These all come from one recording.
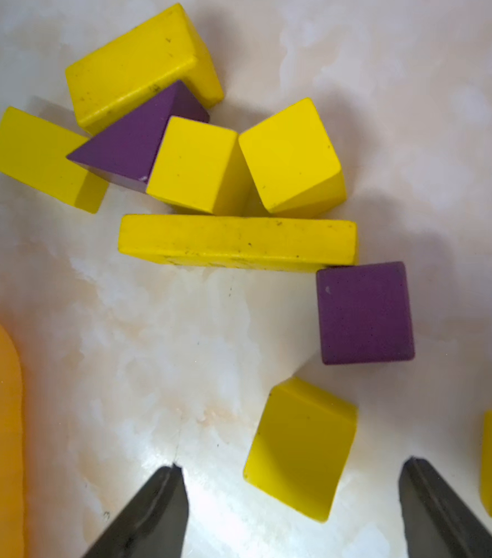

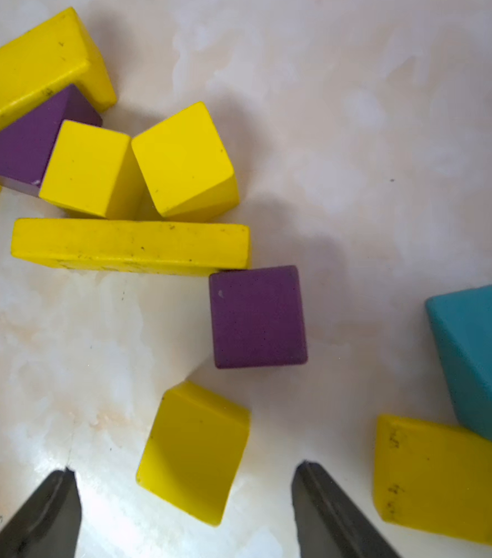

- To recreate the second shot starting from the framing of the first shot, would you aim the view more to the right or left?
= right
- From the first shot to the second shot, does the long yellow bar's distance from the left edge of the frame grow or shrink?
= shrink
